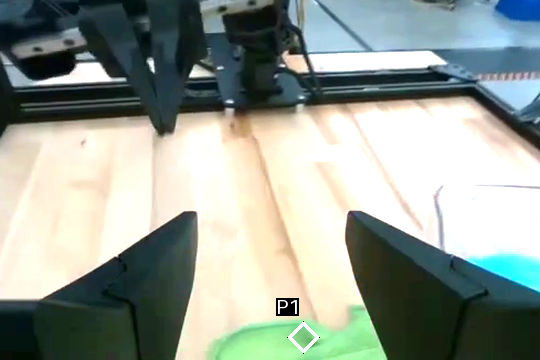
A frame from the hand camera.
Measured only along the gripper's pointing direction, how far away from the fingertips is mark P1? 0.117 m
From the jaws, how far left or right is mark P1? right: 0.036 m
